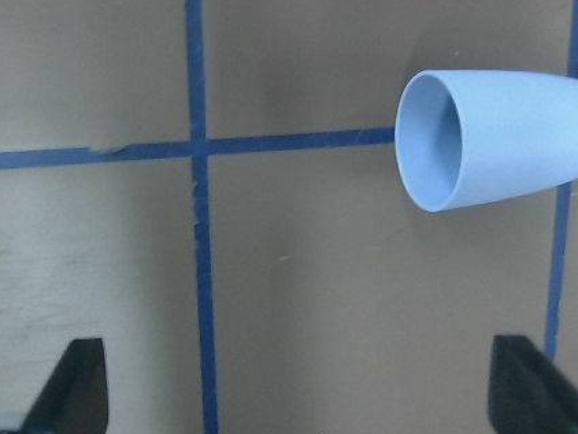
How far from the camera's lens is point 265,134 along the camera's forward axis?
0.384 meters

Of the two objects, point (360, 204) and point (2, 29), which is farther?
point (360, 204)

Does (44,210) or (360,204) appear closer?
(44,210)

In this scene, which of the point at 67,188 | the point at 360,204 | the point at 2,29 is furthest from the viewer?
the point at 360,204

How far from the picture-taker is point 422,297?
432 mm

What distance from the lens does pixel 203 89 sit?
1.213ft

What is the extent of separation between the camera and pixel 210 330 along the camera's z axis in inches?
16.05

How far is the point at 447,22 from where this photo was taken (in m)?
0.390

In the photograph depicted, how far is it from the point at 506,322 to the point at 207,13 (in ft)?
0.935

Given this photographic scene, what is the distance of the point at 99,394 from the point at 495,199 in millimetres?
273

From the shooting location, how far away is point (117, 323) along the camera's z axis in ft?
1.294

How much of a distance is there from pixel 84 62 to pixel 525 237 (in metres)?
0.302

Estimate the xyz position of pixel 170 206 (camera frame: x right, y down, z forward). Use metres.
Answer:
(-0.071, -0.007, 0.383)

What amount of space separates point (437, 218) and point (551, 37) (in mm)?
132

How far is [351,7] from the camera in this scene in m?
0.376

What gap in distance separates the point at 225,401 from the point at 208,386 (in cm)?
1.6

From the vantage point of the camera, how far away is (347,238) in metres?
0.411

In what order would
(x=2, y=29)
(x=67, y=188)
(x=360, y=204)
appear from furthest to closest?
(x=360, y=204)
(x=67, y=188)
(x=2, y=29)

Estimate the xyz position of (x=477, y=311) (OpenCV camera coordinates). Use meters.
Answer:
(0.127, 0.064, 0.443)

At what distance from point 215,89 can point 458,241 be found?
187mm

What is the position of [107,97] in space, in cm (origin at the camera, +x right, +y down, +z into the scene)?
(-10.4, -6.8, 36.0)

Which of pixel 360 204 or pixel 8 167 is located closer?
pixel 8 167

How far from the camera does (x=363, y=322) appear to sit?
1.404 ft
